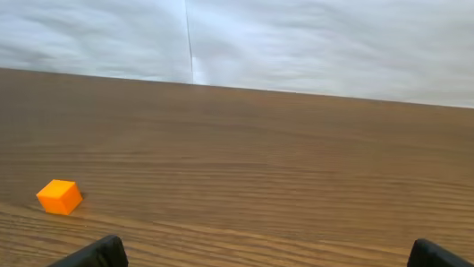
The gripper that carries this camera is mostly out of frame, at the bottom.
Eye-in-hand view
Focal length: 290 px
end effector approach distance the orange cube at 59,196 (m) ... 0.176
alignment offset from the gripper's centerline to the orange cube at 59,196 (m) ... left by 0.221, down by 0.101
